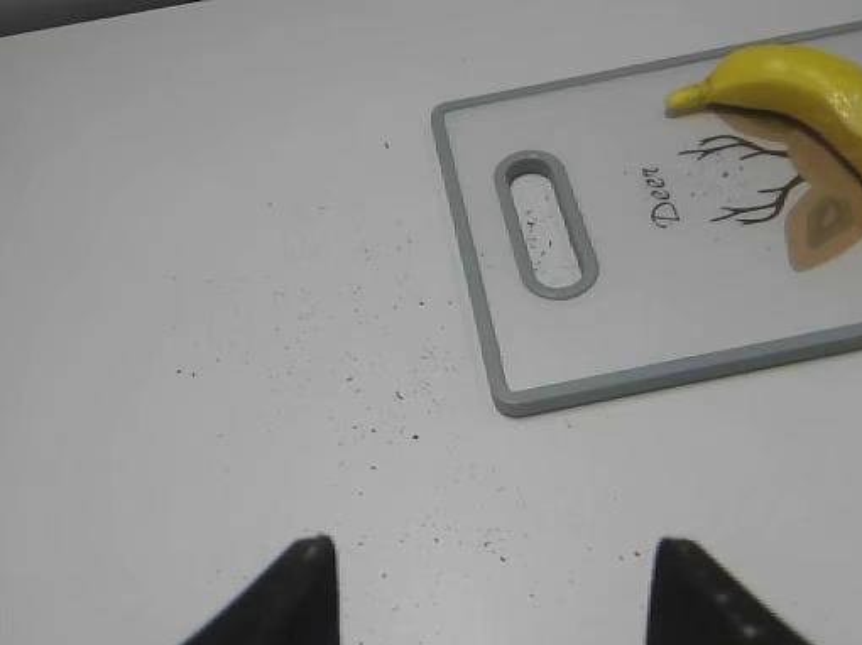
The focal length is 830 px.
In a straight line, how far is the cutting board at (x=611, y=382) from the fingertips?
27.1 centimeters
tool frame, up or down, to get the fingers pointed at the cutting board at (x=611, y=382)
down
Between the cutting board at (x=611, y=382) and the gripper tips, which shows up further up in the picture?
the cutting board at (x=611, y=382)
